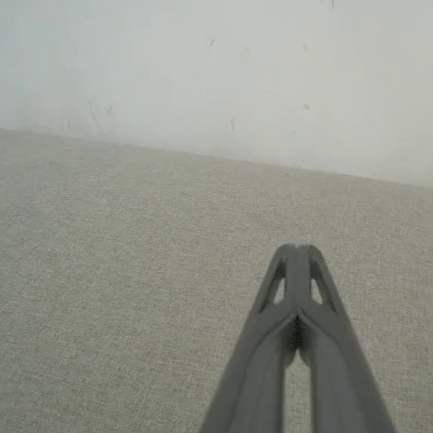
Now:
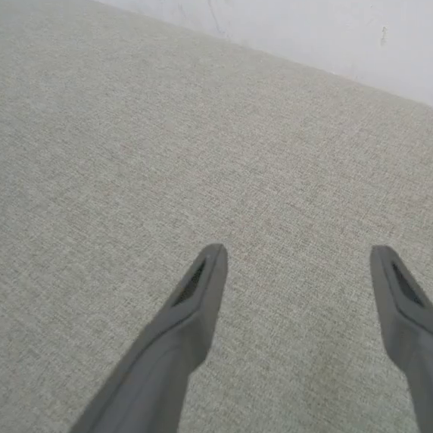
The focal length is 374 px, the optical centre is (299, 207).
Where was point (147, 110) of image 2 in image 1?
[76, 194]
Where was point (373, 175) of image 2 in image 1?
[232, 205]
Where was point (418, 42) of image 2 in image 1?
[257, 125]
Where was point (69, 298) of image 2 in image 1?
[60, 297]
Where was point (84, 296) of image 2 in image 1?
[69, 294]
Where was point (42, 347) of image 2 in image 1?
[51, 323]
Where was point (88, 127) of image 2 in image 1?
[37, 211]
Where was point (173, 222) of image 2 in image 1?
[114, 250]
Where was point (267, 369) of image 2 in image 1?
[185, 301]
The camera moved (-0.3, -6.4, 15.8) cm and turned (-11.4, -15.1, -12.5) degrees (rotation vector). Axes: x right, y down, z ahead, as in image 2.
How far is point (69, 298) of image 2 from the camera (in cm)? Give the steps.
In image 1: (60, 297)
Lens distortion: small
Without the rotation = (60, 297) rotated by (11.4, 15.1, 12.5) degrees = (179, 179)
Disparity in y = 179 - 298 = -119 px
Pixels from centre = 179 - 207 = -28 px
Depth = (focal length · move down - pixels from centre · move ahead) / disparity = (374 · (-6.4) - (-28) · 15.8) / (-119) = (-2393.6 - (-442.4)) / (-119) = -1951.2 / (-119) = 16.4 cm
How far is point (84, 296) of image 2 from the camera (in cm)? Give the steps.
In image 1: (69, 294)
Lens distortion: small
Without the rotation = (69, 294) rotated by (11.4, 15.1, 12.5) degrees = (186, 178)
Disparity in y = 178 - 296 = -118 px
Pixels from centre = 178 - 207 = -29 px
Depth = (focal length · move down - pixels from centre · move ahead) / disparity = (374 · (-6.4) - (-29) · 15.8) / (-118) = (-2393.6 - (-458.2)) / (-118) = -1935.4 / (-118) = 16.4 cm
